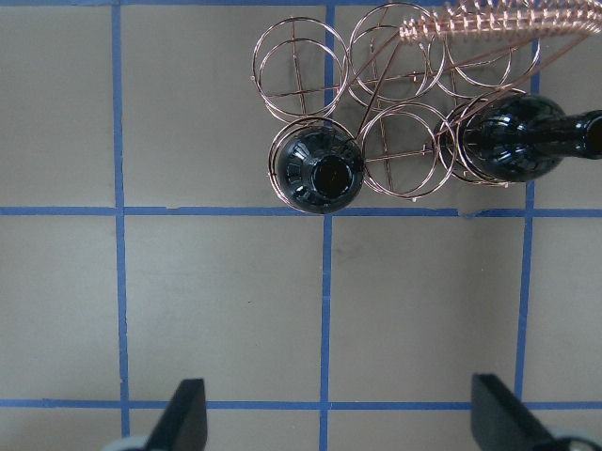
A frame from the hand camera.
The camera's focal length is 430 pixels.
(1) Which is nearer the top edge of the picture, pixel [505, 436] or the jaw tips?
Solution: The jaw tips.
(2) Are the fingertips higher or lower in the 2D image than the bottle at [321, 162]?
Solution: Lower.
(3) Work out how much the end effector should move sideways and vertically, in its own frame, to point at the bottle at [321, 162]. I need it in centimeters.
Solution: 0.2 centimeters left / 8.7 centimeters up.
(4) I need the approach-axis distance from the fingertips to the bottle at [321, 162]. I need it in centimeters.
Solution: 10.0 centimeters forward.
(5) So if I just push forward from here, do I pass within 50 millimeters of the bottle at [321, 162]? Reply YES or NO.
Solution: NO.
